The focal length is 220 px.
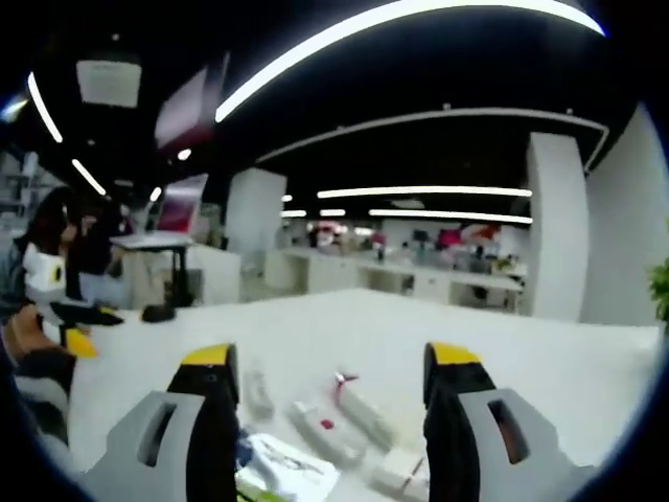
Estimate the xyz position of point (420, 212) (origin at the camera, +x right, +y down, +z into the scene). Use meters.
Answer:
(2.157, -0.901, 5.089)

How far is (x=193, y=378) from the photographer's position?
0.066 meters

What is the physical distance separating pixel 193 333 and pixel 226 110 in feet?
9.666

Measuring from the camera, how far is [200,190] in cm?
68.1

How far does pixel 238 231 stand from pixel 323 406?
4488 mm

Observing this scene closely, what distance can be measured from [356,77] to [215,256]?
246.8 cm

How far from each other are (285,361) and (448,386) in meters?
0.362

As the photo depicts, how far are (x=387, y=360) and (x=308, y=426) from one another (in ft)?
0.843

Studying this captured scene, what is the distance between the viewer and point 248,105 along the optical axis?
2701 millimetres

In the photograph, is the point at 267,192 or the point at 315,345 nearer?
the point at 315,345

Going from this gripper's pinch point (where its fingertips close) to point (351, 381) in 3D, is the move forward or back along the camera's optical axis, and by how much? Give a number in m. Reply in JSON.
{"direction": "forward", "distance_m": 0.142}

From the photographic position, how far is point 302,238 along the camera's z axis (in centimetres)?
540.7

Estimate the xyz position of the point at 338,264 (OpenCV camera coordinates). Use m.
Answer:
(0.075, 0.194, 2.981)

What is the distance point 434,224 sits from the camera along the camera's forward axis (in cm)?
492.5

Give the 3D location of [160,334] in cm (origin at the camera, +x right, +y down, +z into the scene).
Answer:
(-36.7, 18.1, 34.2)

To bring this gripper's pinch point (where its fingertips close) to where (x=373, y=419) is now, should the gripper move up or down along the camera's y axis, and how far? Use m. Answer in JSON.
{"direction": "down", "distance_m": 0.155}

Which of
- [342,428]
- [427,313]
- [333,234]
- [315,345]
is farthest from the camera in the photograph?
[333,234]

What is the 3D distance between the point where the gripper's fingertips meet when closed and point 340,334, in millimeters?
429

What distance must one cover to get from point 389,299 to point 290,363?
0.674 m

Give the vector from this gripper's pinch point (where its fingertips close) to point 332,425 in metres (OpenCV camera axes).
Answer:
(-0.011, 0.133, 0.056)

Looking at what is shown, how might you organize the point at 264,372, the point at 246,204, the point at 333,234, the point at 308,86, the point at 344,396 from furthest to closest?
1. the point at 333,234
2. the point at 246,204
3. the point at 308,86
4. the point at 264,372
5. the point at 344,396

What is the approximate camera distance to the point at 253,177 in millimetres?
4384

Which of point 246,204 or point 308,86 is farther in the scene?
point 246,204

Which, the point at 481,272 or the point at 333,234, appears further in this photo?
the point at 333,234

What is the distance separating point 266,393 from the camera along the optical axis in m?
0.225

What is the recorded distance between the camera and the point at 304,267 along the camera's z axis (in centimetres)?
392.4

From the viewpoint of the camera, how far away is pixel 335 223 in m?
5.449
